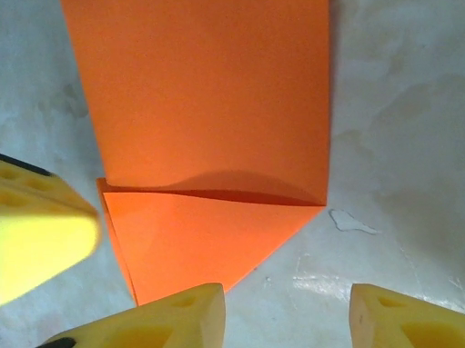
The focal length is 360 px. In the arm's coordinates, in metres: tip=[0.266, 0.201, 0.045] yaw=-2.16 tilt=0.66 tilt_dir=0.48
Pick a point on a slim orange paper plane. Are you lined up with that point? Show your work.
Slim orange paper plane: pixel (199, 40)
Going straight down, the gripper lands at: (346, 255)
Gap right in the image ≈ -0.055 m
Gap up in the image ≈ 0.075 m
Image right, in the arm's axes = (cos(yaw), sin(yaw)) = (cos(-2.16), sin(-2.16)) = (-0.556, -0.831)
Image up, in the arm's axes = (-sin(yaw), cos(yaw)) = (0.831, -0.556)
Move = gap right · image right + gap up · image up = -0.055 · (-0.556, -0.831) + 0.075 · (0.831, -0.556) = (0.093, 0.004) m
New position = tip + move = (0.266, 0.201) + (0.093, 0.004) = (0.359, 0.205) m
Distance to move = √(0.093² + 0.004²) = 0.093 m
Lined up (within 0.02 m)? 0.093 ≥ 0.02, so no
